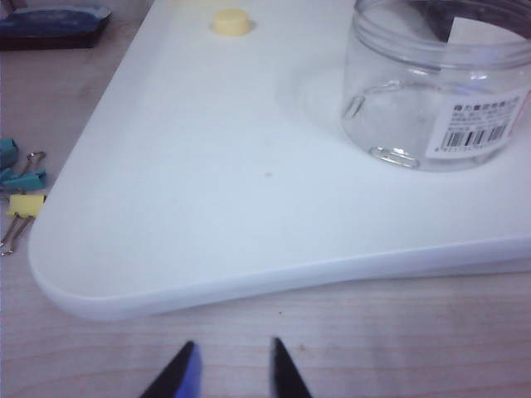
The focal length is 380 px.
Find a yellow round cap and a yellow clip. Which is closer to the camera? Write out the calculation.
Yellow round cap: at (231, 21), depth: about 33.3 cm
Yellow clip: at (26, 206), depth: about 27.4 cm
Depths: 27.4 < 33.3
Answer: yellow clip
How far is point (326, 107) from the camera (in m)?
0.250
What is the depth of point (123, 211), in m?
0.193
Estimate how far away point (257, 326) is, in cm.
20.3
